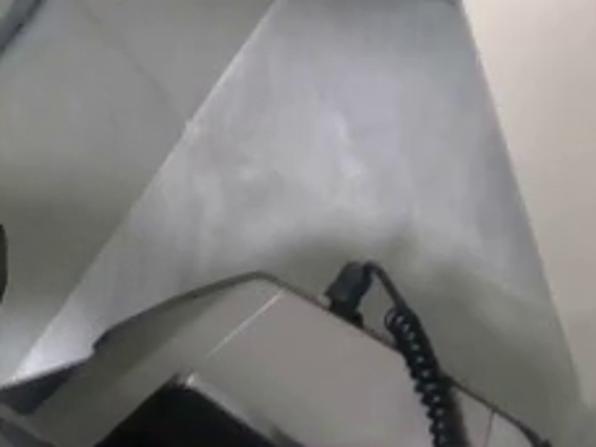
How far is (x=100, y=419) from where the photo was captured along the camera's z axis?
81.9 cm

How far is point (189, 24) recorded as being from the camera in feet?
3.111

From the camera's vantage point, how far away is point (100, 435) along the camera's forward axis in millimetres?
800

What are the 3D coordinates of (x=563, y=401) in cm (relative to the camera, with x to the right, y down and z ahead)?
(23.8, 16.0, 77.1)

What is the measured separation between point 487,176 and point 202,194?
34.1cm

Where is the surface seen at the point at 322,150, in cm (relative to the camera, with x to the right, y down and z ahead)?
(2.9, -8.1, 98.0)

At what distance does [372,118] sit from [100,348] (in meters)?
0.388

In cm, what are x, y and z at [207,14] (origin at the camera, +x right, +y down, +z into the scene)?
(-9.9, -22.9, 95.7)

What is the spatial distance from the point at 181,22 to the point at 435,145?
0.995 feet

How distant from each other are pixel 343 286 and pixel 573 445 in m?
0.276

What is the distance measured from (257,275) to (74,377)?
21.6cm

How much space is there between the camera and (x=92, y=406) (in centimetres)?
83.4

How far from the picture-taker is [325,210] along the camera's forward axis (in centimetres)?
95.1

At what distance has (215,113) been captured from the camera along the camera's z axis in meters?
1.055

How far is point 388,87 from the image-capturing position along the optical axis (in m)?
0.969

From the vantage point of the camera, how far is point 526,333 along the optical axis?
0.808m

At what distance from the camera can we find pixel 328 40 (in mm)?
1024

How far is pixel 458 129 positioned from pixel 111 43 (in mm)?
375
